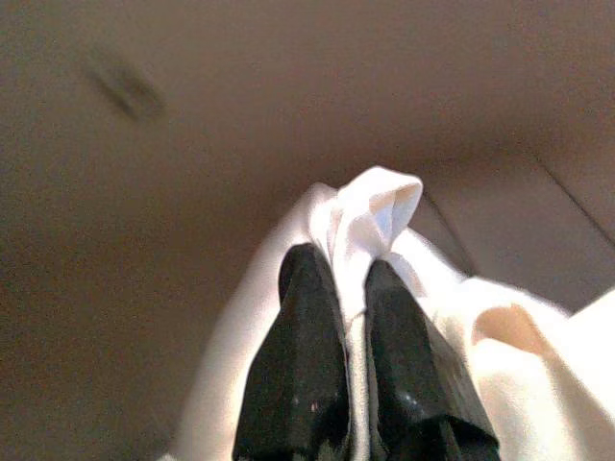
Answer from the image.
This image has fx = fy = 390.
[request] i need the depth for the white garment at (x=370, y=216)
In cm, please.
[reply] 9.3 cm.
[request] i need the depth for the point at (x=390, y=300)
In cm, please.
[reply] 7.3 cm.
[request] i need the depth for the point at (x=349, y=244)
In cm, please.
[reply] 8.7 cm.
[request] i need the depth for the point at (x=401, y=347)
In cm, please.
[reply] 6.4 cm.
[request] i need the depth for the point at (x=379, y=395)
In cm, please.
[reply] 6.2 cm.
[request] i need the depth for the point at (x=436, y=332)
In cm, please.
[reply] 7.1 cm.
